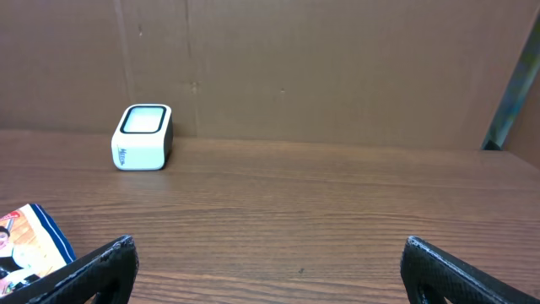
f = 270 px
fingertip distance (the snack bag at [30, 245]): 30.9 cm
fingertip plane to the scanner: 36.9 cm
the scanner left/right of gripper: Left
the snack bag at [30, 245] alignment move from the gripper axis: 24.3 cm to the left, then 13.2 cm down
